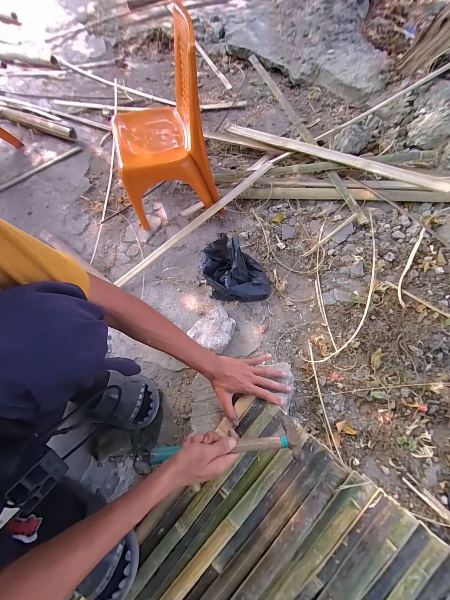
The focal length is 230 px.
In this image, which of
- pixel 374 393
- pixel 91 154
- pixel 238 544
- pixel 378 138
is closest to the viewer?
pixel 238 544

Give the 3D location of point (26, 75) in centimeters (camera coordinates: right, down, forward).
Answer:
(-123.0, -139.6, 143.5)

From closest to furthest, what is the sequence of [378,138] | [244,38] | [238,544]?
[238,544], [378,138], [244,38]

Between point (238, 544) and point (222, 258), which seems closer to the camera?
point (238, 544)

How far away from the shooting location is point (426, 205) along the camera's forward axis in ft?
2.298

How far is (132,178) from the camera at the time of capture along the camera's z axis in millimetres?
697

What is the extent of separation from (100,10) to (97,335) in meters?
2.698

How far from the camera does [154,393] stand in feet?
2.045

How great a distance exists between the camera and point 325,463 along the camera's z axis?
0.482m

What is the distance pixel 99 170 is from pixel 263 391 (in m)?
1.146

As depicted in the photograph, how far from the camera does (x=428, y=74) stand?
2.409 ft

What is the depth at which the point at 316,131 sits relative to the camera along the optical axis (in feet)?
3.017

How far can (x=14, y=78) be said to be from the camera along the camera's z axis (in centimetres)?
137.4

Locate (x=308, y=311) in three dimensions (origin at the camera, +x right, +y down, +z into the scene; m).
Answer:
(0.245, 0.033, 0.681)

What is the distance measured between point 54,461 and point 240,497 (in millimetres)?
369

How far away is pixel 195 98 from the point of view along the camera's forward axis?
1.891 feet

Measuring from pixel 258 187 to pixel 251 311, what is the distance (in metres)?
0.469

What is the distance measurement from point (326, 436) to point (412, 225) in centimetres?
65.2

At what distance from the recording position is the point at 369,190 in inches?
28.68

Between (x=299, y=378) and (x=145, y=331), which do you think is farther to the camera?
(x=299, y=378)

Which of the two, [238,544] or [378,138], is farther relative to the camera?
[378,138]

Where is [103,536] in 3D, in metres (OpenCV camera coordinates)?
(-0.170, 0.329, 0.322)

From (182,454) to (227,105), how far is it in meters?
1.370
